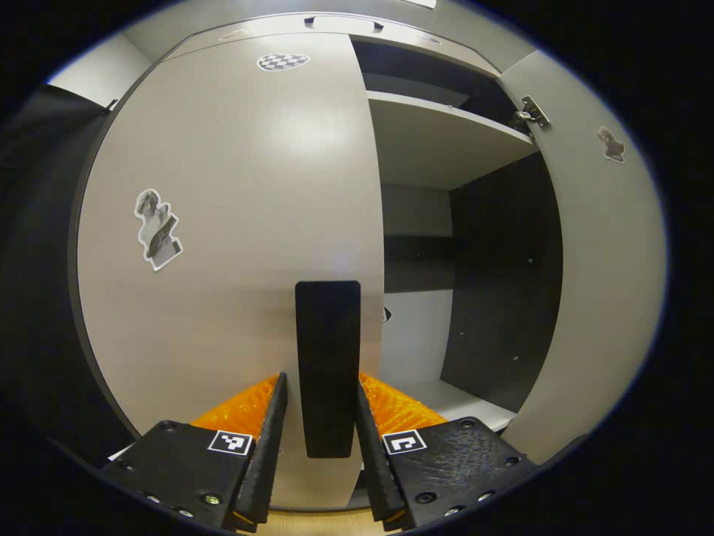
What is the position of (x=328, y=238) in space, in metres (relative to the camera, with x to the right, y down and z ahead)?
(-0.017, -0.021, 0.144)

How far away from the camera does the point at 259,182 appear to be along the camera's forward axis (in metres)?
0.132

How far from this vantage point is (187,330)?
0.399 ft

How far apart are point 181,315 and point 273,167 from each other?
0.125 metres

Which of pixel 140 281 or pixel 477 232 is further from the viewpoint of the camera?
pixel 477 232

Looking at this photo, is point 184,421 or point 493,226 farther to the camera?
point 493,226

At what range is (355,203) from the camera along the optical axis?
148mm

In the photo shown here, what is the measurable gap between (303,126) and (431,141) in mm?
181

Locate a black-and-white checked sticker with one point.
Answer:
[282,61]

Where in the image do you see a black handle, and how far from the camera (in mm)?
[329,365], 119 mm

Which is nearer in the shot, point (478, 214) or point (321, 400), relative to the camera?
point (321, 400)

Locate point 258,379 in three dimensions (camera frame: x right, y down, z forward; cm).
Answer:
(-6.4, 8.6, 13.4)

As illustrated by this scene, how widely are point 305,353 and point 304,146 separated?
148mm

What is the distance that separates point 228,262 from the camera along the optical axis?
0.129m

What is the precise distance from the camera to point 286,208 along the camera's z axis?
0.451ft

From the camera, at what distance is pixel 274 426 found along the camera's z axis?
7.8 cm

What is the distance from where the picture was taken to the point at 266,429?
71 millimetres

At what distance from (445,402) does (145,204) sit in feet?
1.627

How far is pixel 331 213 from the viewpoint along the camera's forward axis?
145 mm
